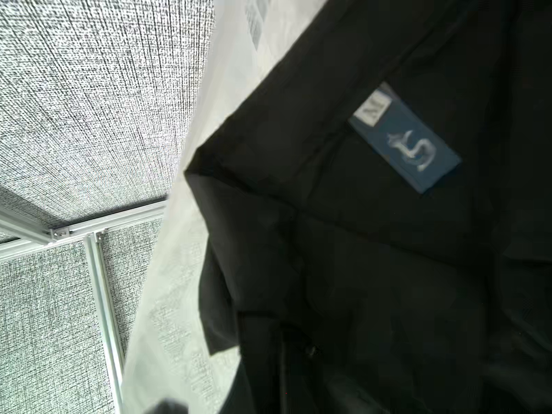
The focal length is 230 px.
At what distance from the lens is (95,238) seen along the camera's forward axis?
2.083 ft

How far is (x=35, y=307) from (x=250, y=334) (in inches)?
30.85

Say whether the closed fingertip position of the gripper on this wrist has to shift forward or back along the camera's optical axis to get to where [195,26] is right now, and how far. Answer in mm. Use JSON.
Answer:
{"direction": "forward", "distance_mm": 165}

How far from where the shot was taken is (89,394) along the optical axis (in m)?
0.564

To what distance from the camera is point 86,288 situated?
61.0 cm

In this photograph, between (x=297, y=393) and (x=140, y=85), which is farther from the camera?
(x=140, y=85)

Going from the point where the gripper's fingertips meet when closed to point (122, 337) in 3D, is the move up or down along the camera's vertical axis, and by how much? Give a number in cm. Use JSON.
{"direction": "down", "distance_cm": 27.6}

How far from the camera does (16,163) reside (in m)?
0.358

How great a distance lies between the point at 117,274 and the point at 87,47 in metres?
0.577

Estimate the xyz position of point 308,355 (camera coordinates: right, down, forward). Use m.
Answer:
(0.010, 0.044, 0.076)

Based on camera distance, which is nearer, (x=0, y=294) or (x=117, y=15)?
(x=117, y=15)

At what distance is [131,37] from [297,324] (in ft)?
1.040

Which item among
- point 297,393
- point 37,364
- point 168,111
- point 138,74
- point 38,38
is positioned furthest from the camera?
point 37,364

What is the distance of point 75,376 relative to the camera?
56.3cm

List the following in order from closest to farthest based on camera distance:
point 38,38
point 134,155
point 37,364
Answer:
1. point 38,38
2. point 134,155
3. point 37,364

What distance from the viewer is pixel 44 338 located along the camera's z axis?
55.9 cm

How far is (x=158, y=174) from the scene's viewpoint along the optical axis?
55.8 centimetres

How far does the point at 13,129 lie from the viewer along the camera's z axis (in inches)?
11.84

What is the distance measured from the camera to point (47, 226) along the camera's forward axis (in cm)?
58.2

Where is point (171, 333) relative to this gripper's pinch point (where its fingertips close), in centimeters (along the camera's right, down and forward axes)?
(-7.8, 4.2, 8.1)

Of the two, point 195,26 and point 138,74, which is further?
point 138,74

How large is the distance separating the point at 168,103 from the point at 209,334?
353 millimetres

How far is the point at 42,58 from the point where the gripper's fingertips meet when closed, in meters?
0.343

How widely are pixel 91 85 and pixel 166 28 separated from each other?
123 millimetres

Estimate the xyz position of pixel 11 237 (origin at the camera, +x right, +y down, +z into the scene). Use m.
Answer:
(-0.652, 0.071, 0.557)

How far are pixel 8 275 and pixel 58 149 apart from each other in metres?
0.441

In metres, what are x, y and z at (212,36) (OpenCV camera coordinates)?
(-0.059, -0.147, 0.208)
